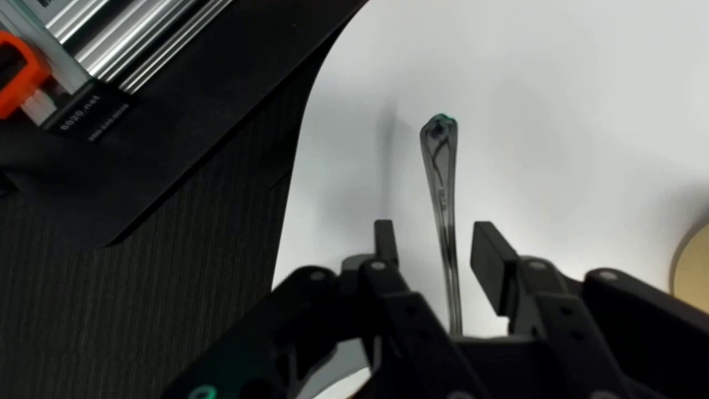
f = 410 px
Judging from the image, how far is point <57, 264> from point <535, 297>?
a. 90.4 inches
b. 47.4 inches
b
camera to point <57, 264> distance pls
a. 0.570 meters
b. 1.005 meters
b
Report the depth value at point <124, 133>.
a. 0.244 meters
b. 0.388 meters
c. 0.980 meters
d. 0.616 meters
a
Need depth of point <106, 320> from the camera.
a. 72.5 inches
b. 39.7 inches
b
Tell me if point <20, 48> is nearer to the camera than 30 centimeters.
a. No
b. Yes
b
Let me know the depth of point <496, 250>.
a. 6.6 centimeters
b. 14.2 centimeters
b
